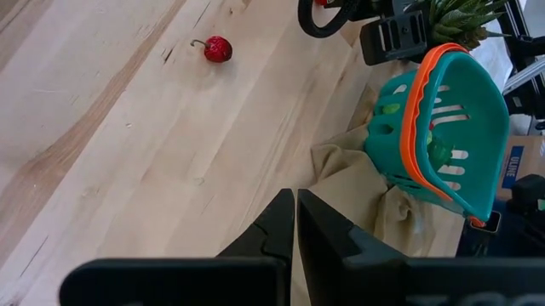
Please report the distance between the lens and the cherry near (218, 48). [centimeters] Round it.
~23 centimeters
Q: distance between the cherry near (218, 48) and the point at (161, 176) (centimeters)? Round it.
~11 centimeters
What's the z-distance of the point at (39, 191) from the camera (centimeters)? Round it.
~18 centimeters
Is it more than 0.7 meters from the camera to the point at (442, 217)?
no
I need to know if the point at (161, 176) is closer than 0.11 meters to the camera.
no
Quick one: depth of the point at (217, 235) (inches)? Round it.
~10 inches
